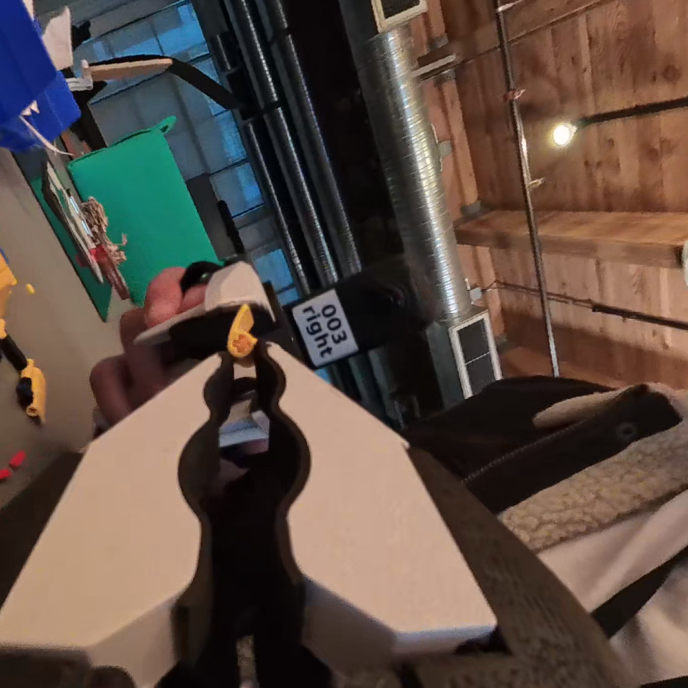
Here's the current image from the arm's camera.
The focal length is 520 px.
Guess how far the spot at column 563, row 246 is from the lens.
About 3.552 m

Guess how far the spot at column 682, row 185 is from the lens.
About 3.204 m

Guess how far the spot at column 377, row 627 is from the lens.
About 0.064 m

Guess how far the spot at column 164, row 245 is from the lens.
About 1.345 m

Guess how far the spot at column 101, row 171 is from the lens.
About 1.282 m

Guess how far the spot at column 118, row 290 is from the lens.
About 1.108 m

